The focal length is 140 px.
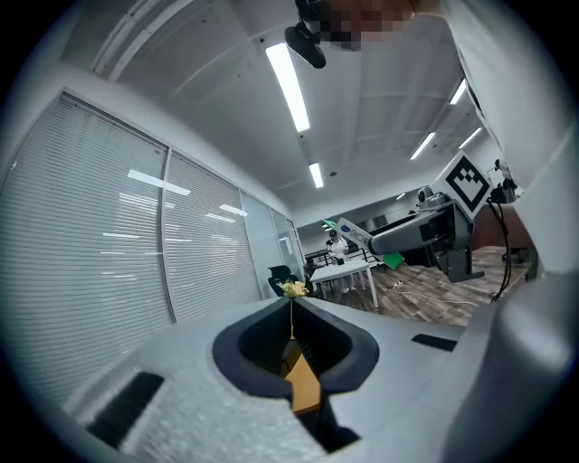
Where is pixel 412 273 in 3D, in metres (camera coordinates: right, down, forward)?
(2.730, 0.936, 2.360)

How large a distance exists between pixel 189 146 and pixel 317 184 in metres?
3.099

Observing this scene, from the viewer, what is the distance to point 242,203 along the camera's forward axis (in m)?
1.949

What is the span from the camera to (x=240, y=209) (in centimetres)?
184.4

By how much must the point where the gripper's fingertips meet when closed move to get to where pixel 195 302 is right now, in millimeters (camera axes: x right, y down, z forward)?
(-719, 485, 736)

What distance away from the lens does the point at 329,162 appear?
3.805 meters

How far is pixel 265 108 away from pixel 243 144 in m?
0.852

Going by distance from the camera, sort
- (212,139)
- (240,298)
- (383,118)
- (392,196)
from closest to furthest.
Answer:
(240,298)
(212,139)
(383,118)
(392,196)

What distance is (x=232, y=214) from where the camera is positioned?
1.640 metres

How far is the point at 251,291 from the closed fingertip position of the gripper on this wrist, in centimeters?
165.6

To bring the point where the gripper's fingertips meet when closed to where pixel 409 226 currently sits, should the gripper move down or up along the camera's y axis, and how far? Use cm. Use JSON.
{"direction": "up", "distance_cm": 5.9}

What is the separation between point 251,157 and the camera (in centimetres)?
278.2

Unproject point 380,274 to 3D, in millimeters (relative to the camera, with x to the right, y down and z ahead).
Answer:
(2454, 1168, 3231)

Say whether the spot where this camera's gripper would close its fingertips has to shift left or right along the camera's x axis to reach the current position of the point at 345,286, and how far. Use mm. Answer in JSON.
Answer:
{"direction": "right", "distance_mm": 1384}

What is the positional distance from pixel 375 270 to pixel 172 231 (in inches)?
183.18

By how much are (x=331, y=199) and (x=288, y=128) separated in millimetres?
2782

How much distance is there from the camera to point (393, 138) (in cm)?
311.9

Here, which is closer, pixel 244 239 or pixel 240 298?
pixel 240 298

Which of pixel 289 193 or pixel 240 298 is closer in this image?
pixel 240 298

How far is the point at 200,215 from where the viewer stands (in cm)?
115.4

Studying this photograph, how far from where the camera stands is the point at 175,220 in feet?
2.905

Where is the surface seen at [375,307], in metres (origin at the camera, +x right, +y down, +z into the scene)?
(1.359, 1.213, 1.791)

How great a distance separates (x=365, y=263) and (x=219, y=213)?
2.280 metres

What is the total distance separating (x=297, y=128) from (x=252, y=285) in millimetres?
2219

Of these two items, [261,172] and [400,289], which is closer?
[400,289]

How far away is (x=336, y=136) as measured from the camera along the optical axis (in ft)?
9.502

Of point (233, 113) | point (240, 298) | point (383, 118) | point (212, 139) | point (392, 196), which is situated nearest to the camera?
point (240, 298)
